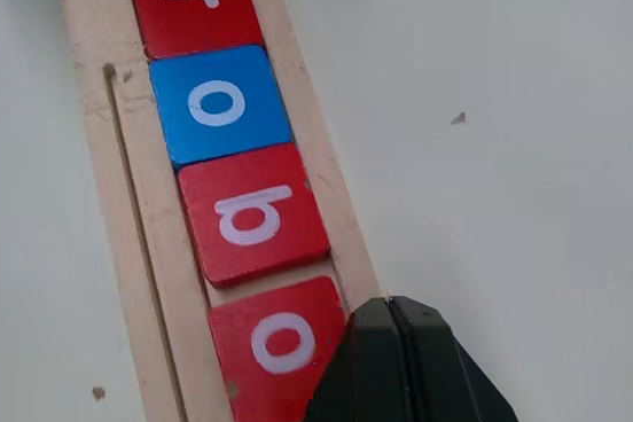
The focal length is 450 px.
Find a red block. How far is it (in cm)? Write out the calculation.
Pixel: (251, 206)
Edges: (192, 230), (312, 196)
Size in pixels = √((312 − 192)² + (230 − 196)²) = 125 px
Physical size ≈ 3.0 cm
Distance from the camera = focal length × physical size ÷ size in pixels = 450 × 3.0 ÷ 125 = 10.8 cm
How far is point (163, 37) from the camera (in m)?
0.116
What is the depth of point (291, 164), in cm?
11.6
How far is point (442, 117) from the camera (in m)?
0.142
